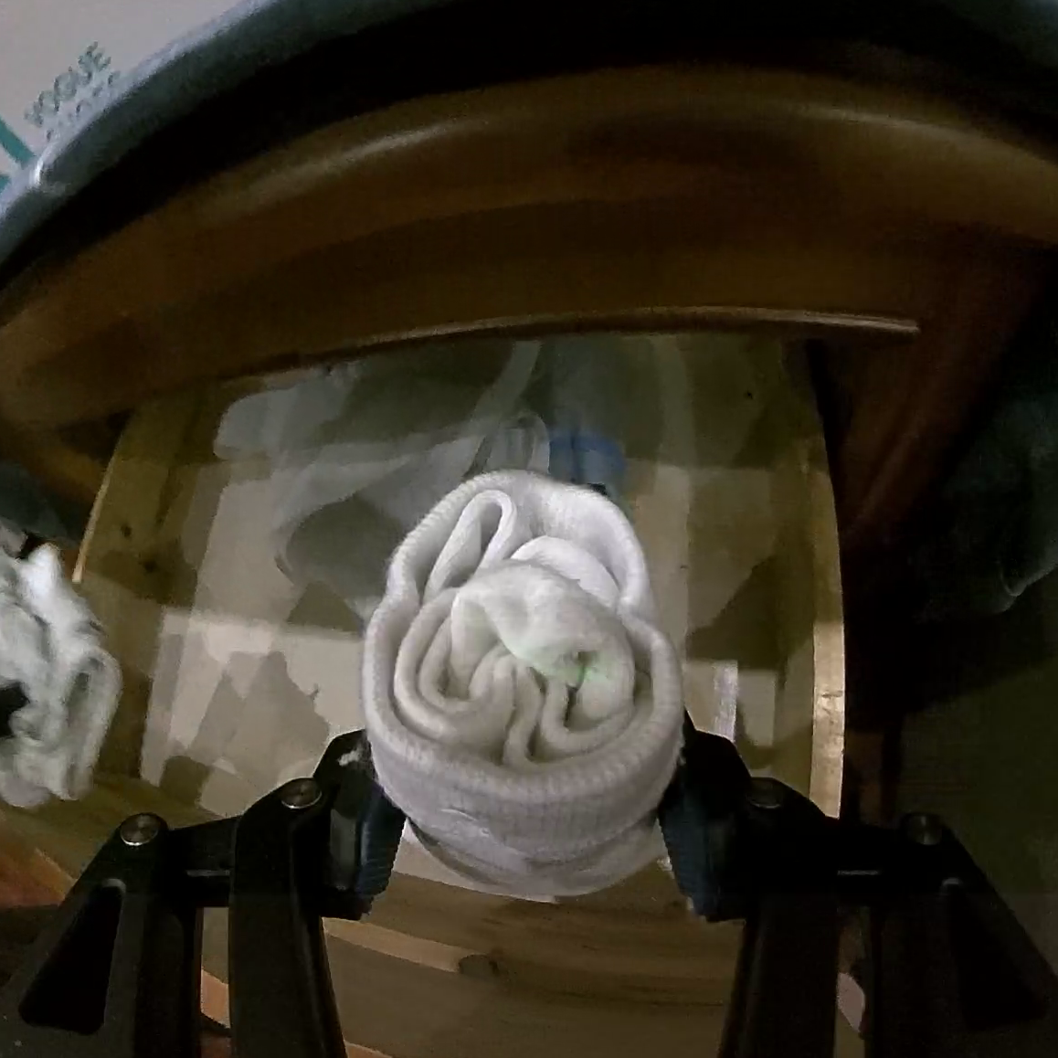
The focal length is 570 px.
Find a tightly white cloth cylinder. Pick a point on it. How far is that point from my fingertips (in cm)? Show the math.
Where the fingertips would meet: at (534, 696), depth ≈ 12.9 cm
Tightly white cloth cylinder: at (524, 706), depth ≈ 8.3 cm
Ahead = object depth - fingertip depth = 8.3 - 12.9 = -4.6 cm
Right of the fingertips ≈ -0.2 cm
Down from the fingertips ≈ -1.1 cm
Distance = sqrt(ahead^2 + right^2 + down^2) = sqrt((-4.6)^2 + (-0.2)^2 + (-1.1)^2) = 4.7 cm
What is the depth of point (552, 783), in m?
0.074
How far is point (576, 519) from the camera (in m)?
0.104
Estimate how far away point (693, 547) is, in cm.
23.8
